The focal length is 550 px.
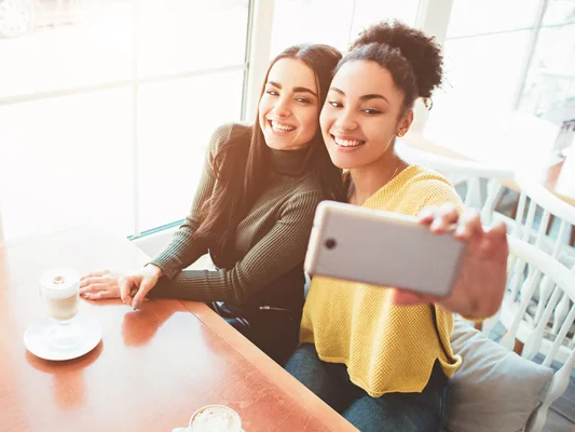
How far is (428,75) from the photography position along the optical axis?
1123mm

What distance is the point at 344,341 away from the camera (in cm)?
121

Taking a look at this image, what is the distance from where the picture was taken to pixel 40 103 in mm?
1464

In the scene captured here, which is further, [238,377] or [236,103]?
[236,103]

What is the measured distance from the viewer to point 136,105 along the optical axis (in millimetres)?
1671

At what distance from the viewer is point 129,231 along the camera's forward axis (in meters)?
1.88

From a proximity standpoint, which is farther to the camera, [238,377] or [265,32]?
[265,32]

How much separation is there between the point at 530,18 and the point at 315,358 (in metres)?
2.50

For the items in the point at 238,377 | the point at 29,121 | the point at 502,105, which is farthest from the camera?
the point at 502,105

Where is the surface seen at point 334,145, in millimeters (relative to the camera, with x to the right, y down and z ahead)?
(95, -142, 1115)

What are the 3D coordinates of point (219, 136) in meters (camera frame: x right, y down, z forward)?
(-0.17, -0.20, 1.39)

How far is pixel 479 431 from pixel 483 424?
18 millimetres

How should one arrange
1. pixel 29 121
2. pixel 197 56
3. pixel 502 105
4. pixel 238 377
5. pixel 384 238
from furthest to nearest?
1. pixel 502 105
2. pixel 197 56
3. pixel 29 121
4. pixel 238 377
5. pixel 384 238

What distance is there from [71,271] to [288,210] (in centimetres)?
47

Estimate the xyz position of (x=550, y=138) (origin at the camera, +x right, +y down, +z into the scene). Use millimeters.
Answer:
(1190, -349, 2540)

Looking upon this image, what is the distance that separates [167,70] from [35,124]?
0.43 metres

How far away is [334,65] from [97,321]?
2.37ft

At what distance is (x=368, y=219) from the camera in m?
0.60

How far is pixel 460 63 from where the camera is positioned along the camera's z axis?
9.51 feet

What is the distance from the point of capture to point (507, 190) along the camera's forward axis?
3334mm

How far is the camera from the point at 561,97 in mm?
2792

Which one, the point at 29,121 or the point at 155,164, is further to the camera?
the point at 155,164

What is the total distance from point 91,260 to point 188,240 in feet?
0.79
